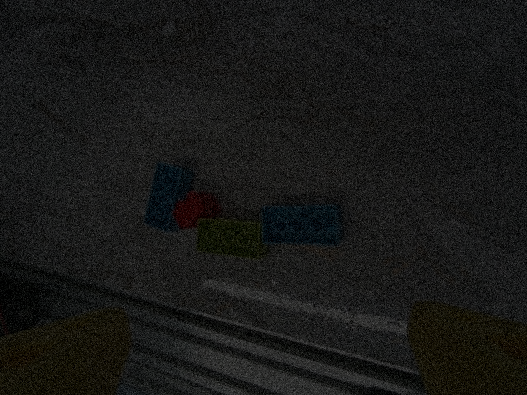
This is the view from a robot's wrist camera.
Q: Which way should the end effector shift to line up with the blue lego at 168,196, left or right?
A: Left.
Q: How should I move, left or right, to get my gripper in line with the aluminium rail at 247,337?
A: Left.
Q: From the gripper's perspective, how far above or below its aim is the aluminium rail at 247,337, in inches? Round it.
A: 7 in down.
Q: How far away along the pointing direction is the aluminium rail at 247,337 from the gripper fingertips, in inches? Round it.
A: Roughly 6 in.
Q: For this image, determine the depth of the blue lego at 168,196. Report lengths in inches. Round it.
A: Roughly 12 in.
